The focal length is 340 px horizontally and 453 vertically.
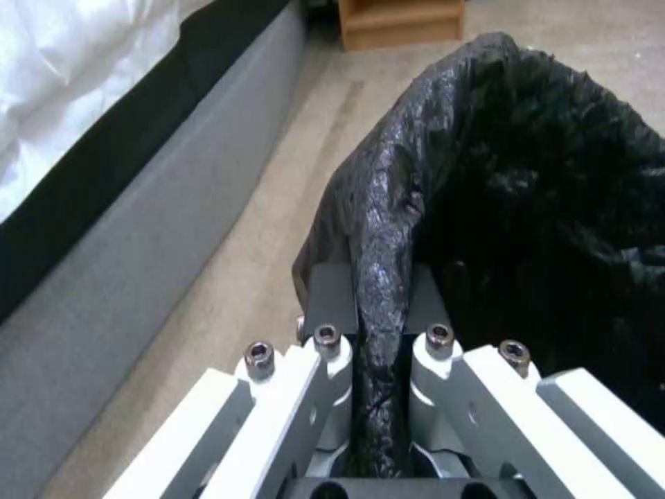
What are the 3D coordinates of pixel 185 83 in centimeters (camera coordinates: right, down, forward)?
(-25.9, -21.9, 58.6)

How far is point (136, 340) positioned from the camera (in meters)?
0.53

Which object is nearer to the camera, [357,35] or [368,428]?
[368,428]

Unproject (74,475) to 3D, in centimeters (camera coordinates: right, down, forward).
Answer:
(-34.8, 22.4, 44.8)

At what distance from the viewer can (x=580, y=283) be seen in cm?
19.2

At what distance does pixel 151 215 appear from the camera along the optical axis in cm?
52.7

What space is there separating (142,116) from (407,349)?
0.53 m

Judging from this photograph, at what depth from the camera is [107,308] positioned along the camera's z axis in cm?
47.9

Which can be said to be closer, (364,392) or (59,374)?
(364,392)

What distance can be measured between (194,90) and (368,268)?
612 millimetres

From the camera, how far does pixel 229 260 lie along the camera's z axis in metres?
0.65

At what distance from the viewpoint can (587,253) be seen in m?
0.18

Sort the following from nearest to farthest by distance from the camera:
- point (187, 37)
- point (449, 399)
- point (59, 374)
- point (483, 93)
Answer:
point (449, 399) < point (483, 93) < point (59, 374) < point (187, 37)

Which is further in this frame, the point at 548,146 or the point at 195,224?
the point at 195,224

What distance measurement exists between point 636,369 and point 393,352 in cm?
17.1

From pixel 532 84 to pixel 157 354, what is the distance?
1.883 ft

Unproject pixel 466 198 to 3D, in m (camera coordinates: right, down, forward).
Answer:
(0.069, -0.021, 0.178)

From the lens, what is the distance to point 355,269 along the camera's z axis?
116 millimetres

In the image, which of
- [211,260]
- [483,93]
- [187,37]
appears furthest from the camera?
[211,260]

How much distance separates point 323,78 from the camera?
1.09 m

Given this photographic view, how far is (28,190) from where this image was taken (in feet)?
1.04

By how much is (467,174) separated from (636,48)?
105.3cm

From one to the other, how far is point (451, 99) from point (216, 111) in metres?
0.60
